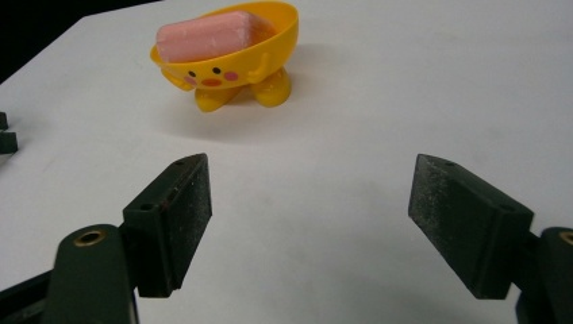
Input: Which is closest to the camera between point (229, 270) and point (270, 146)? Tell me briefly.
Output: Looks like point (229, 270).
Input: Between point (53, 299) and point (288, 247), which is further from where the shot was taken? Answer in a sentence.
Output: Point (288, 247) is further.
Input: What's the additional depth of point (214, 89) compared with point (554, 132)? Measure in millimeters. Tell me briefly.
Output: 71 mm farther.
